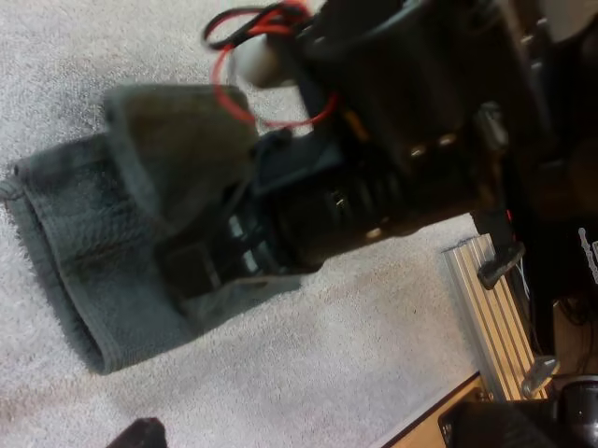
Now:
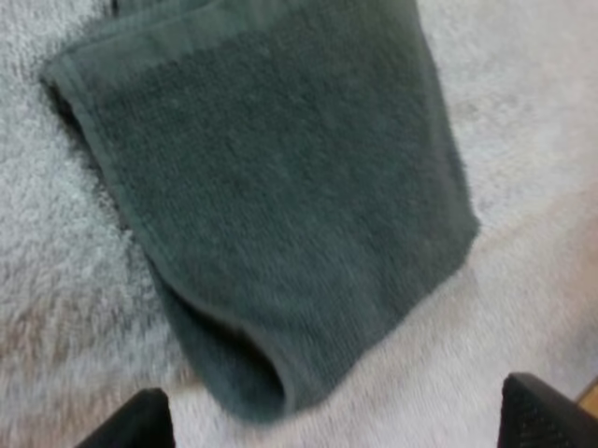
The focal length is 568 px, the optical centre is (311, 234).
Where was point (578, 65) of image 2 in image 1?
hidden
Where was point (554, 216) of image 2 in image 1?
[359, 286]
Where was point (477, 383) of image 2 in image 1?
[292, 410]
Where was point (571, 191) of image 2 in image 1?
[374, 267]
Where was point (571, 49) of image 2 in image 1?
hidden
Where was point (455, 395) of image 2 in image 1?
[270, 419]
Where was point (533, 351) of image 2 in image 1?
[349, 388]
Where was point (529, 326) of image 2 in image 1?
[342, 368]
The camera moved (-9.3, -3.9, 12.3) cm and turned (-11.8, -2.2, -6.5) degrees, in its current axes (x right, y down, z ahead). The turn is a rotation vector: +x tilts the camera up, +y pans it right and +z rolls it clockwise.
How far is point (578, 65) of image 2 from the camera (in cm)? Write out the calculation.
In image 1: hidden, so can't triangulate
Estimated depth ≈ 38.0 cm
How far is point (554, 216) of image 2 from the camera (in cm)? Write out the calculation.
In image 1: (359, 286)
Lens distortion: small
With the camera's turn undone = (359, 286) rotated by (11.8, 2.2, 6.5) degrees = (382, 175)
Shift in x = 382 − 554 = -172 px
Pixels from centre = 382 − 311 = 71 px
Depth = (focal length × move right − pixels from centre × move ahead) / shift = (568 × (-9.3) − 71 × 12.3) / (-172) = (-5282.4 − 873.3) / (-172) = -6155.7 / (-172) = 35.8 cm
